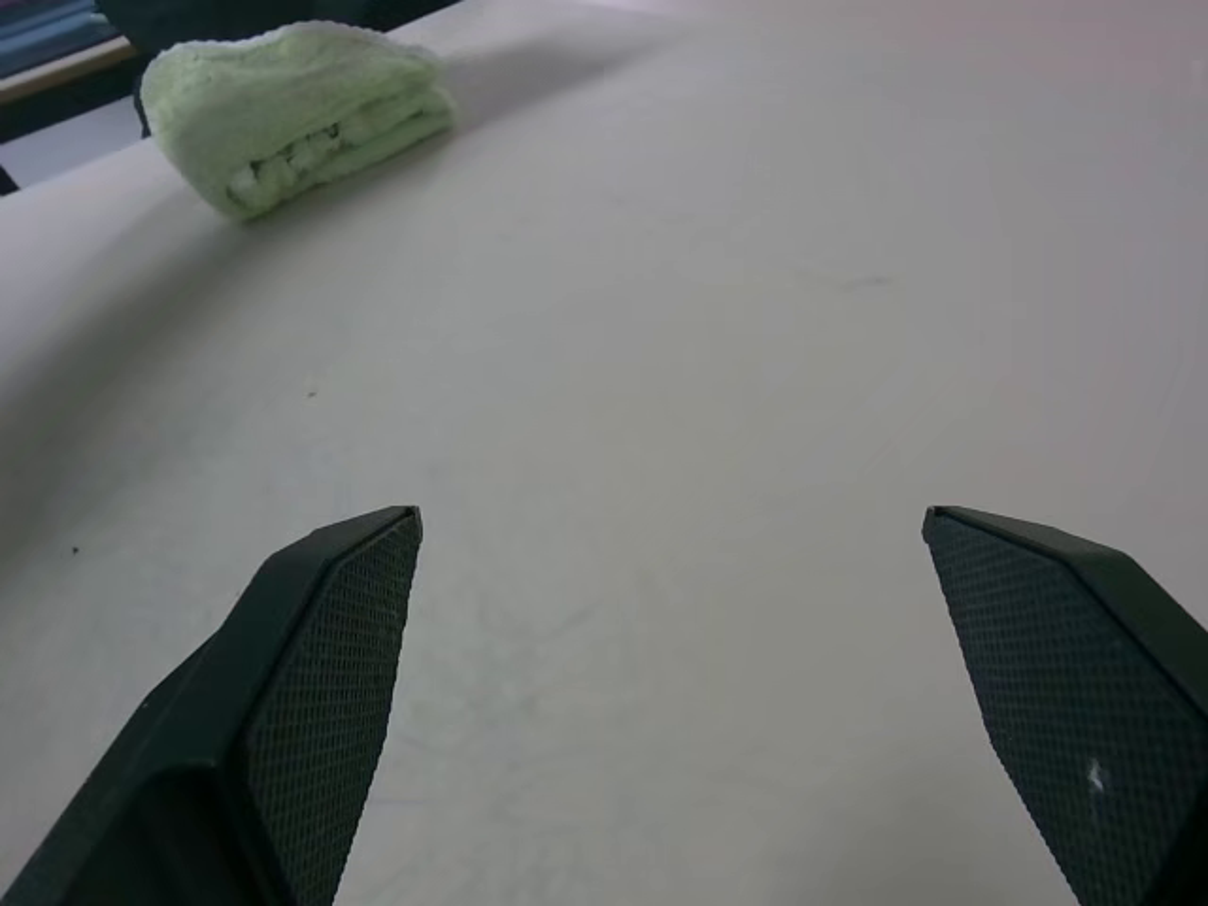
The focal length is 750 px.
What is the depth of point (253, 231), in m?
0.393
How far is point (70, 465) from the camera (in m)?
0.273
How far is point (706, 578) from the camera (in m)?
0.186
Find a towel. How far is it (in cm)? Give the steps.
Pixel: (274, 114)
Edges: (165, 154), (402, 46)
Apparent size = √((402 − 165)² + (154 − 46)²) = 260 px
Physical size ≈ 14.3 cm
Distance from the camera = focal length × physical size / apparent size = 750 × 14.3 / 260 = 41.2 cm
